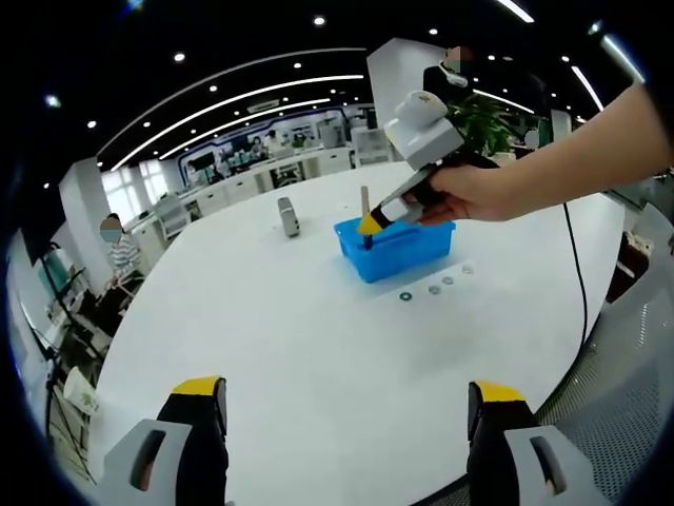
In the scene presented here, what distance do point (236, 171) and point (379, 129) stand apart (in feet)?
12.15

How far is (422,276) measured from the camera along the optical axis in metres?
0.31

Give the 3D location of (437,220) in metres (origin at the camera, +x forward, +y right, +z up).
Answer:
(0.259, 0.110, 0.068)

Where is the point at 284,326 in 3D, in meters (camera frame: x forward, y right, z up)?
(0.274, -0.084, -0.066)

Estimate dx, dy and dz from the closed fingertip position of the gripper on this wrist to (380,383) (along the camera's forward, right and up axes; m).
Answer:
(0.078, 0.026, -0.045)

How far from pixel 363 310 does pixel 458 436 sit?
185 millimetres

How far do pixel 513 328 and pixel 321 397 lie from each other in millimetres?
228

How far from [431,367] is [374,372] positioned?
0.06m

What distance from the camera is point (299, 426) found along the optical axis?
167mm

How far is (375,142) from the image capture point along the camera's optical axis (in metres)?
2.60

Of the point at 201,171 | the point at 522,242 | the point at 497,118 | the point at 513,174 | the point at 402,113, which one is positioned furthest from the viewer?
the point at 201,171

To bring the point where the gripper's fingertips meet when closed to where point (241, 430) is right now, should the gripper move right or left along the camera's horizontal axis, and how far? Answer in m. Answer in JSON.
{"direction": "left", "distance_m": 0.111}

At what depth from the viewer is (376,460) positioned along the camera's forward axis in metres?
0.13

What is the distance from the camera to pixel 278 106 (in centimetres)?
402.4

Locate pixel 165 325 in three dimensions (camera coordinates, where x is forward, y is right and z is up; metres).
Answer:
(0.304, -0.345, -0.094)

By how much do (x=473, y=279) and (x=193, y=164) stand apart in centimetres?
606.3

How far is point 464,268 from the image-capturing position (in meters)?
0.31

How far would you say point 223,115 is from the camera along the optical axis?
3.75 metres

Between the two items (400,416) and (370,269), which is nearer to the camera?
(400,416)

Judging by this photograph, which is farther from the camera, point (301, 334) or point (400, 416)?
point (301, 334)

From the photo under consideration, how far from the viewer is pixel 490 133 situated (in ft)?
1.56

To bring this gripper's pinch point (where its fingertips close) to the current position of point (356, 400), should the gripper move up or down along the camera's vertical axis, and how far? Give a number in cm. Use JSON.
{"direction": "down", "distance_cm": 5.7}

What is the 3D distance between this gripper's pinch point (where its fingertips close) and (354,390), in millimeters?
92

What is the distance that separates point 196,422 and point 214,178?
5.89 m

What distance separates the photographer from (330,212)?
1.906 feet

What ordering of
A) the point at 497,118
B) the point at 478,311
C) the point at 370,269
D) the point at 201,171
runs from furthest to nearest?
the point at 201,171
the point at 497,118
the point at 370,269
the point at 478,311
